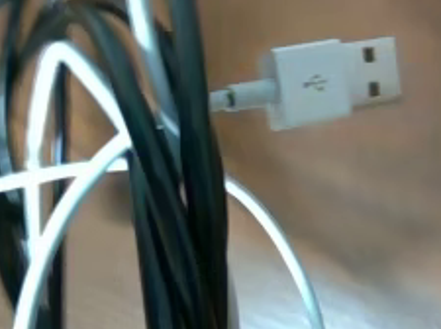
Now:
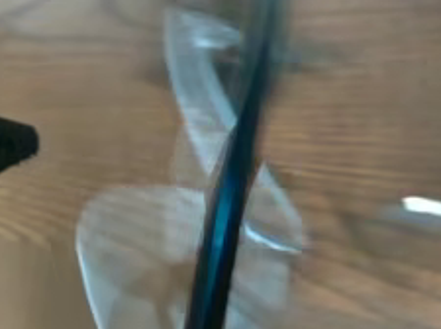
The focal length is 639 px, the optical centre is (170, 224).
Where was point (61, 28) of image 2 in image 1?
out of view
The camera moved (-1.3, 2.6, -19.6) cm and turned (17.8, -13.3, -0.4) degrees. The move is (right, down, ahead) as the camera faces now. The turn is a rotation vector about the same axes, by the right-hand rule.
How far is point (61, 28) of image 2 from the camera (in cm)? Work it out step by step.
Match in image 1: out of view, so can't triangulate
Depth: about 68.6 cm
